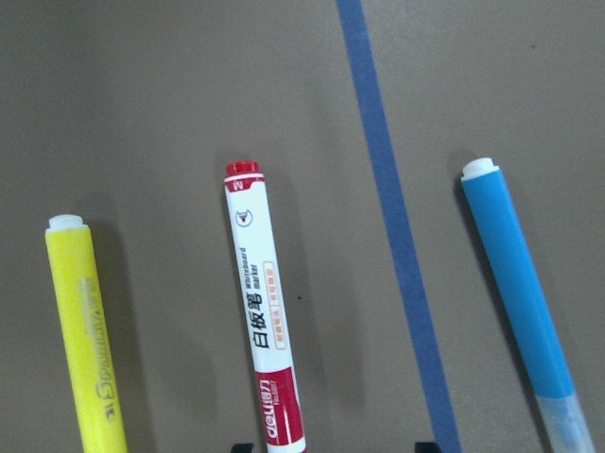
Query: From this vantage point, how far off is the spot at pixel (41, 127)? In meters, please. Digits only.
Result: 0.176
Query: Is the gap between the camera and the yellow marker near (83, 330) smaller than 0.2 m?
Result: Yes.
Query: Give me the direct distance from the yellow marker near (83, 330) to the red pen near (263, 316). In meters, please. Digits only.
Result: 0.067
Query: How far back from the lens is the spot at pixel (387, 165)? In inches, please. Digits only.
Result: 7.2
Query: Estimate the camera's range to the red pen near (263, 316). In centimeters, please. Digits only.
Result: 16.4
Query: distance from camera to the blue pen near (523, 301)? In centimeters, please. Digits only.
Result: 17.0
